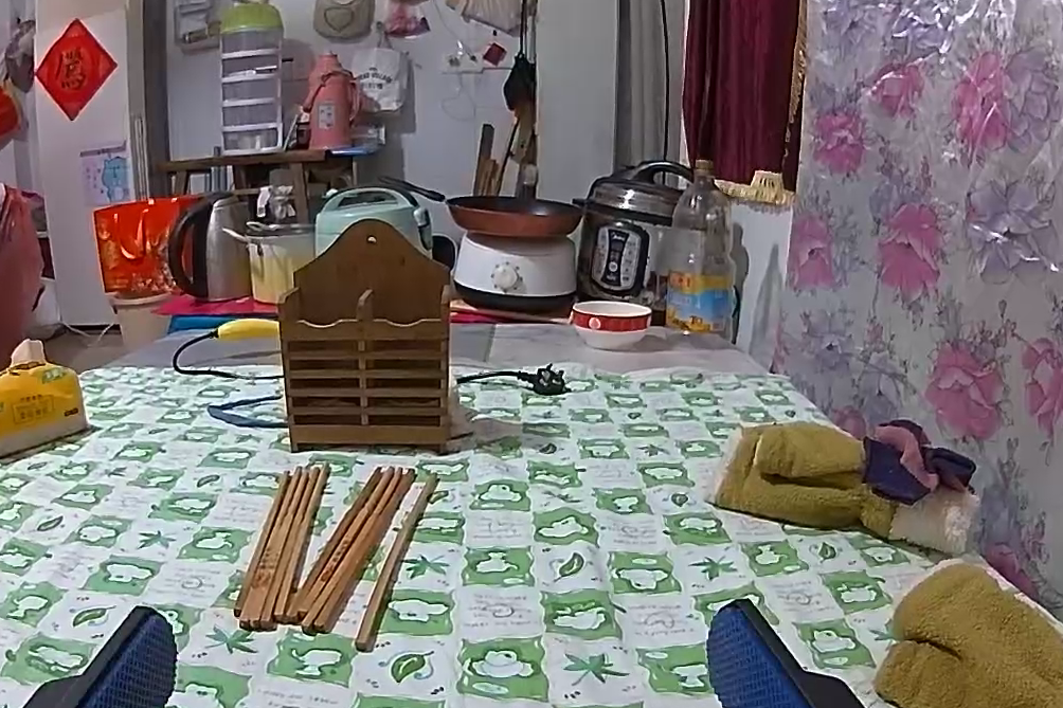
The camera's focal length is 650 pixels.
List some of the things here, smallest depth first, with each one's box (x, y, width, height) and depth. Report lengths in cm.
- wooden chopstick: [242, 471, 64, 157]; 34.2 cm
- wooden chopstick: [304, 469, 111, 163]; 34.9 cm
- wooden chopstick: [284, 467, 113, 155]; 39.5 cm
- wooden chopstick: [257, 465, 72, 165]; 50.9 cm
- wooden utensil holder: [280, 221, 171, 230]; 53.4 cm
- red bowl: [571, 302, 80, 47]; 91.6 cm
- plastic oil bottle: [663, 161, 72, 174]; 93.2 cm
- red frying pan: [380, 178, 202, 61]; 105.7 cm
- electric pressure cooker: [576, 161, 116, 163]; 106.7 cm
- white induction cooker: [454, 233, 122, 80]; 111.3 cm
- green rice cooker: [316, 186, 117, 71]; 118.6 cm
- electric kettle: [167, 195, 84, 107]; 125.8 cm

